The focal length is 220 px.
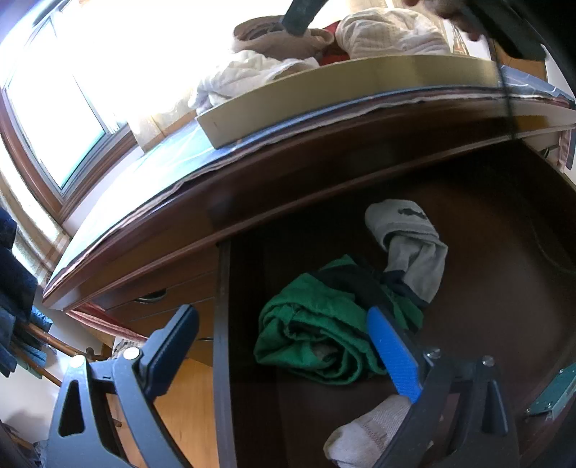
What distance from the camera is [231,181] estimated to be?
0.13 meters

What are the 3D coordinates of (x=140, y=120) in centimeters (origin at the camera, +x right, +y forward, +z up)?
(-45.8, 51.6, 40.6)

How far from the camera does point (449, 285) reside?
164 millimetres

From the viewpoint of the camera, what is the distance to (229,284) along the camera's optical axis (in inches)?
6.37

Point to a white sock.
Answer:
(367,432)

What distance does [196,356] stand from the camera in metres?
0.47

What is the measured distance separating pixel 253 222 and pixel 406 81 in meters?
0.17

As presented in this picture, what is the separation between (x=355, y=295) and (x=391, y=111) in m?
0.12

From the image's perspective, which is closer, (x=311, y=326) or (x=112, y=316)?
(x=311, y=326)

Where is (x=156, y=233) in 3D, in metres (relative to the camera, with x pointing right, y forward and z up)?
(-0.096, 0.149, 0.009)

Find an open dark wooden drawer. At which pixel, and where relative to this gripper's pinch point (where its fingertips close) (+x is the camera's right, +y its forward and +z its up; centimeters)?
(223,324), offset (-3.9, 0.8, -1.8)

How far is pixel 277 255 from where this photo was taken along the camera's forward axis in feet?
0.88

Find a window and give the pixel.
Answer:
(54, 126)

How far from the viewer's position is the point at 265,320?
150 mm

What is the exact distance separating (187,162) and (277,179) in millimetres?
85

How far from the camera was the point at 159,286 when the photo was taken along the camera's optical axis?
0.852 feet

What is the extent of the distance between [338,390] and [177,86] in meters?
0.76

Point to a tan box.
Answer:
[360, 83]

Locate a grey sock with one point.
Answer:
(413, 252)

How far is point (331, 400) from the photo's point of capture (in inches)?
5.60

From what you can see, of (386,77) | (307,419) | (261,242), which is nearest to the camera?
(386,77)
